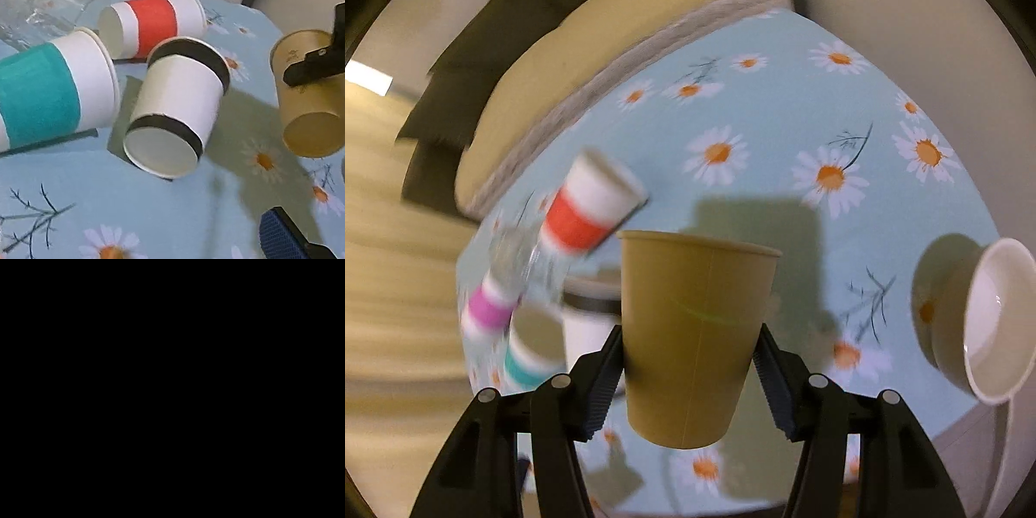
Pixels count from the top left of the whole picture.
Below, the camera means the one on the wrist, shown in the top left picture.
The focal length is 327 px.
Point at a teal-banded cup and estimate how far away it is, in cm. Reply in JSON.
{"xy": [38, 96], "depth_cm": 18.4}
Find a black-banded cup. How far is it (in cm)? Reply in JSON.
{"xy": [175, 110], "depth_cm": 21.1}
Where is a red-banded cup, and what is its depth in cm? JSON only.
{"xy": [157, 22], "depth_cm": 29.4}
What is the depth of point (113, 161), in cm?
23.8
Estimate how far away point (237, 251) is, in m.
0.218
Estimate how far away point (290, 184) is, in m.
0.285
